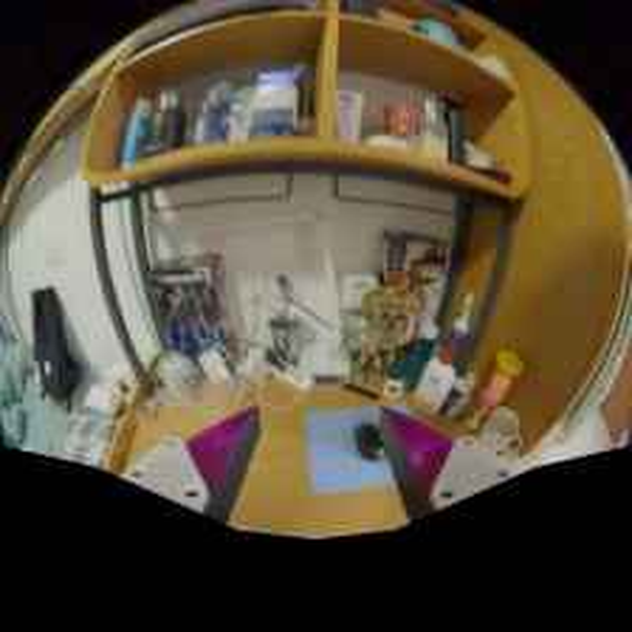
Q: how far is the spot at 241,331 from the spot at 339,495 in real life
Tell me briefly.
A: 53.3cm
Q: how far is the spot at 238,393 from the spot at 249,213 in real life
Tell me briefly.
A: 45.7cm
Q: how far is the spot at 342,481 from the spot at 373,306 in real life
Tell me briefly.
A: 40.1cm
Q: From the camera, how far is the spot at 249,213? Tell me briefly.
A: That's 55.6cm.
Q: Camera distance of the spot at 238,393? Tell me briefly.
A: That's 59.4cm.
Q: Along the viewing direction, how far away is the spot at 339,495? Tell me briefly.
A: That's 37.5cm.
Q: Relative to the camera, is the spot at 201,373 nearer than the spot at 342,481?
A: Nope
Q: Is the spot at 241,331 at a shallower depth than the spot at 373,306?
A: Nope
